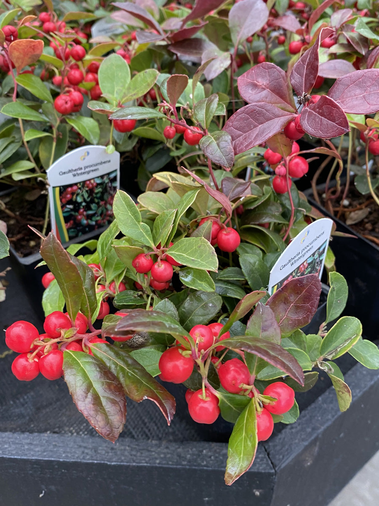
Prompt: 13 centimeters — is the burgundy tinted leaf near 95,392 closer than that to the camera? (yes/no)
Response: no

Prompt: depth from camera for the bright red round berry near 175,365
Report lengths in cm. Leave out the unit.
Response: 25

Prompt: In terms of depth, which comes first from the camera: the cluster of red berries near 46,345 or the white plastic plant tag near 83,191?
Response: cluster of red berries

